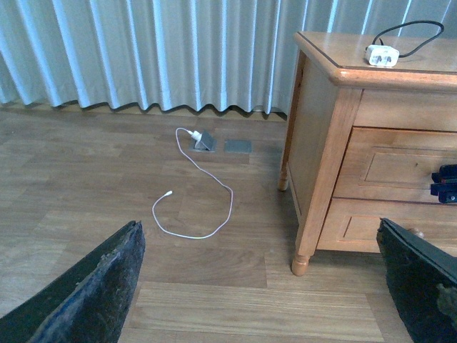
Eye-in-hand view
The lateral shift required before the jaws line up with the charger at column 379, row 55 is 8.4 inches to the right.
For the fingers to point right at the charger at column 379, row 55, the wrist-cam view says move up.
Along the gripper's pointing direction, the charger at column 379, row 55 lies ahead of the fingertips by 14.5 inches.
